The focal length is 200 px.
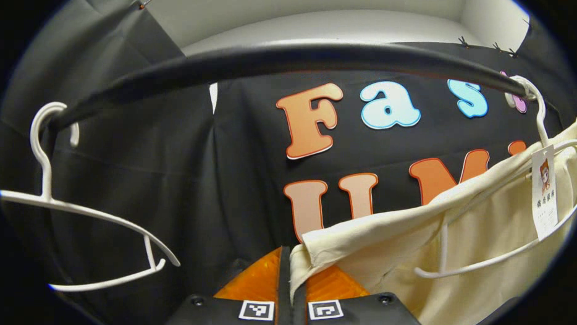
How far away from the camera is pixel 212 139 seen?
83.9cm

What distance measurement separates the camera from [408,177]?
556mm

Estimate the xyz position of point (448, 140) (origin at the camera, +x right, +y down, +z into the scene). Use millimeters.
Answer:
(570, -84, 532)

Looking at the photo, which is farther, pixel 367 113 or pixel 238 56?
pixel 367 113

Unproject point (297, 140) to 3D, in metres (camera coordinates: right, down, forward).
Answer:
(0.033, -0.092, 0.727)

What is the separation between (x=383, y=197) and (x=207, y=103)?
2.979 ft

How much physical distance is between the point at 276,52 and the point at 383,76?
80.8 cm

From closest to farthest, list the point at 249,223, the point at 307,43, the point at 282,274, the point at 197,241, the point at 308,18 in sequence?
the point at 307,43 < the point at 282,274 < the point at 197,241 < the point at 249,223 < the point at 308,18

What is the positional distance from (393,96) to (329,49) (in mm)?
728

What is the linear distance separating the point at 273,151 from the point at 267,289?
0.680 meters

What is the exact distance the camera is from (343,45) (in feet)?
0.228

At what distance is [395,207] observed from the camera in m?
0.547

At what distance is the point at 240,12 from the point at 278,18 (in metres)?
0.367

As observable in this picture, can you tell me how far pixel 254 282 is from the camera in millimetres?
89

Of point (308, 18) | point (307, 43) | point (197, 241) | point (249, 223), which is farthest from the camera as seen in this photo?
point (308, 18)

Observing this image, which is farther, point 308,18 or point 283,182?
point 308,18

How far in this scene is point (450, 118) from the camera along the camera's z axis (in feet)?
1.781

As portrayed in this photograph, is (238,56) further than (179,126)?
No

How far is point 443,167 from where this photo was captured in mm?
507

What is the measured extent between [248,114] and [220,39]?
4.272ft

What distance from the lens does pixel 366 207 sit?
1.914 ft

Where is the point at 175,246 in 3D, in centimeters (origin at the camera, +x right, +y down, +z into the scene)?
(-34.9, 29.7, 48.5)

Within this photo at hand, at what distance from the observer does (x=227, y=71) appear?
2.93 inches
